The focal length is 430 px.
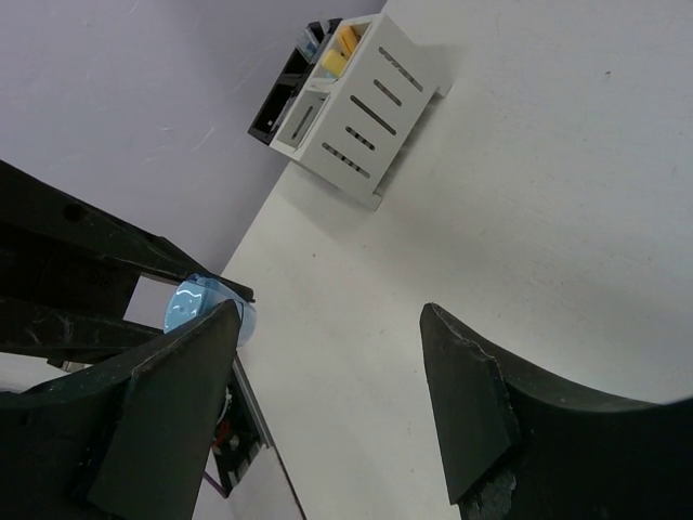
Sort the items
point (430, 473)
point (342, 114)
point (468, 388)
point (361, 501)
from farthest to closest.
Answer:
point (342, 114), point (361, 501), point (430, 473), point (468, 388)

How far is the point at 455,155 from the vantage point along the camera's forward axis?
0.489 meters

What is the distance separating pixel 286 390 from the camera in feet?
1.828

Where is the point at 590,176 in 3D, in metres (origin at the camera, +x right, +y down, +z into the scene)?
(0.208, -0.077, 0.358)

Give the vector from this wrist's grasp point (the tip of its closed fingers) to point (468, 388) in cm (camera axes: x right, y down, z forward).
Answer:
(3.3, 1.1, -5.6)

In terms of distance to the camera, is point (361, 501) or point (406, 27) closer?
point (361, 501)

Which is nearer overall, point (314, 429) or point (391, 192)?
point (314, 429)

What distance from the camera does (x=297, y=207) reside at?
0.723 m

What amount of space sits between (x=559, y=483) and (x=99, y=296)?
0.714 ft

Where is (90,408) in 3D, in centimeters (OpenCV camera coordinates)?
(-3.9, 2.2, 6.4)

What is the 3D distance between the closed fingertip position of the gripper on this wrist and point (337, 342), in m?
0.377

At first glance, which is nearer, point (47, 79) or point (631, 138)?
point (631, 138)

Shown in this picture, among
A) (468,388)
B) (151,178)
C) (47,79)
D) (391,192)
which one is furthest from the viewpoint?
(151,178)

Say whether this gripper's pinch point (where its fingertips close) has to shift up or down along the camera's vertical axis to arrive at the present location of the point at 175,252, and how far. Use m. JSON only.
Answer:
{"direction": "up", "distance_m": 0.024}

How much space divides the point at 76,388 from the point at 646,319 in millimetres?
334

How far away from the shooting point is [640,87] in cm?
35.4

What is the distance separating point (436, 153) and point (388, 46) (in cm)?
13.4

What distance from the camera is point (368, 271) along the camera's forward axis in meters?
0.524

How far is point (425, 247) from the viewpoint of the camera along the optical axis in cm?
46.9

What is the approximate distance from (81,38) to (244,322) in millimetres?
676

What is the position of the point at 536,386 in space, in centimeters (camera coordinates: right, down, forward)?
(3.5, 2.2, 7.7)

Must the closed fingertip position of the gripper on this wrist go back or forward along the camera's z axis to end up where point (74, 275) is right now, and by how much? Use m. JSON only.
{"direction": "forward", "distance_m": 0.050}

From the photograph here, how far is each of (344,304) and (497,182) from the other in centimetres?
23.0

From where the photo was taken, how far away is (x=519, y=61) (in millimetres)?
470

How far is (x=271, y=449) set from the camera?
53.3 centimetres

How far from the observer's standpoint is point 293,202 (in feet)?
2.435

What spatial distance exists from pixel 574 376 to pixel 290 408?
0.343 meters
